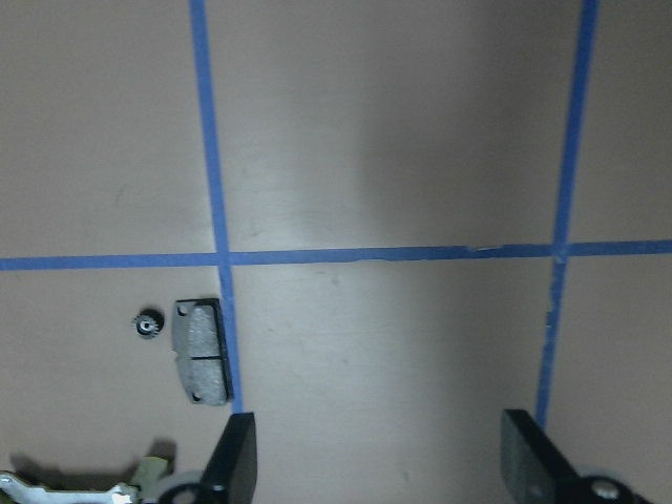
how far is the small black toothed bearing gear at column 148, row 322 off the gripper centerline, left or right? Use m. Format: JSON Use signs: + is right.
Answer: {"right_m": -0.158}
